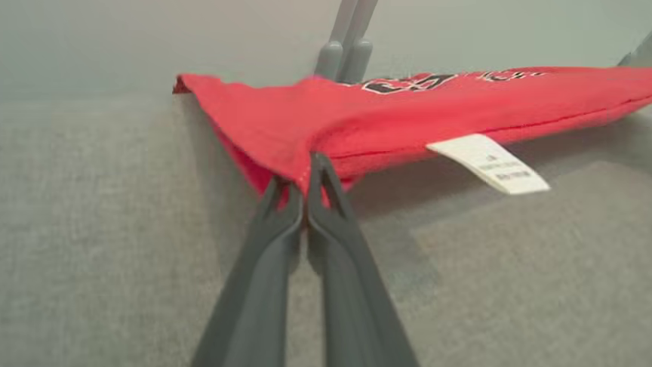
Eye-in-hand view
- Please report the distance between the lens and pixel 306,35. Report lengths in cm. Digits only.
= 52.9
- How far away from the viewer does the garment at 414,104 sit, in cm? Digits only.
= 18.9
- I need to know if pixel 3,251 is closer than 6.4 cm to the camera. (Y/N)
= N
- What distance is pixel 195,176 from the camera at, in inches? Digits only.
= 6.6
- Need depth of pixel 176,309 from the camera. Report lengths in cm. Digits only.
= 12.5
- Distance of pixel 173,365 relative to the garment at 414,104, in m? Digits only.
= 0.153
